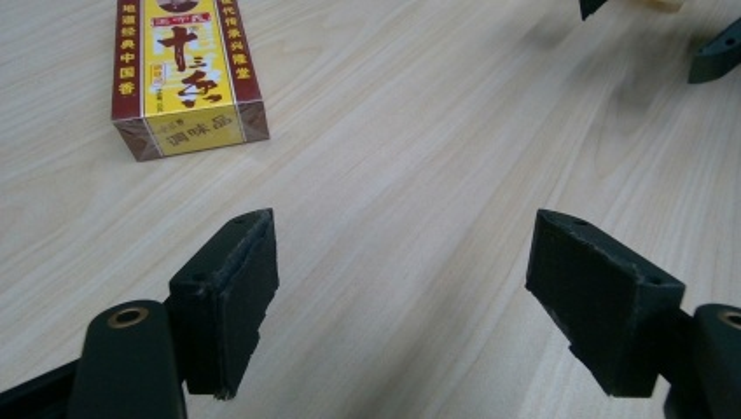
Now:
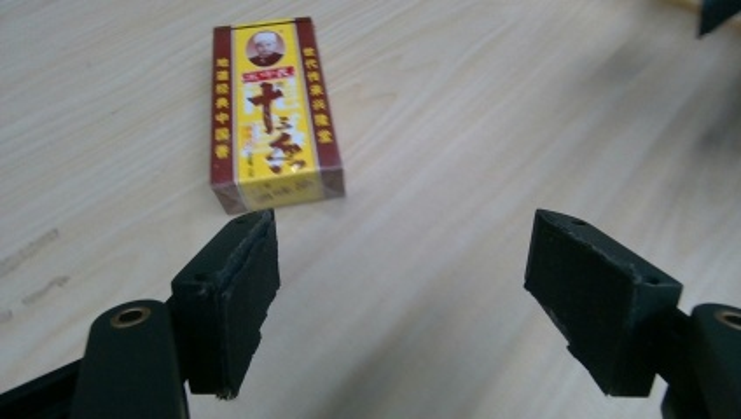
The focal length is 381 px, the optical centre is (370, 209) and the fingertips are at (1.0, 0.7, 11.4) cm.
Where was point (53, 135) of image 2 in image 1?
out of view
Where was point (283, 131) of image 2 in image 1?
[197, 69]
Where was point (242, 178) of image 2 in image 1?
[149, 113]
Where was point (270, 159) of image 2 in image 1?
[181, 94]
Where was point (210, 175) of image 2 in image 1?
[112, 110]
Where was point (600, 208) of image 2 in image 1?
[525, 142]
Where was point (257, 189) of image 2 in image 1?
[169, 126]
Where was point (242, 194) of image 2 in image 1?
[151, 132]
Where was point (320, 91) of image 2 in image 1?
[238, 34]
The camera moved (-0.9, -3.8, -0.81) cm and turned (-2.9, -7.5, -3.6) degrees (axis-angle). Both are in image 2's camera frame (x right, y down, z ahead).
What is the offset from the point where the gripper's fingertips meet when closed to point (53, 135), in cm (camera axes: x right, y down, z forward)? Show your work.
Match in image 1: out of view, so can't triangulate
Estimated depth ≈ 21.1 cm
Right of the camera ≈ -17.8 cm
Down from the camera ≈ -4.2 cm
From the fingertips = (right, down, depth) - fingertips = (-17.8, -4.2, 21.1) - (1.0, 0.7, 11.4) = (-18.8, -4.9, 9.7) cm
If I closed now, would that point be between the fingertips? no
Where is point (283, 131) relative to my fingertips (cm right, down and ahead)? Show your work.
Match in image 1: (197, 69)
Lens distortion: small
Corrected for the turn = (197, 69) rotated by (2.9, 7.5, 3.6) degrees = (261, 45)
Disparity in y = 45 - 131 = -86 px
Pixels from centre = 45 - 209 = -164 px
Depth = (focal length * move down - pixels from centre * move ahead) / disparity = (381 * (-3.8) - (-164) * (-0.81)) / (-86) = (-1447.8 - 132.84) / (-86) = -1580.64 / (-86) = 18.4 cm
Right of the camera = (x - centre x) * depth / focal length = (283 - 370) * 18.4 / 381 = -4.2 cm
Down from the camera = (y - centre y) * depth / focal length = (131 - 209) * 18.4 / 381 = -3.8 cm
From the fingertips = (right, down, depth) - fingertips = (-4.2, -3.8, 18.4) - (1.0, 0.7, 11.4) = (-5.2, -4.5, 7.0) cm
If I closed now, would that point be between the fingertips? no
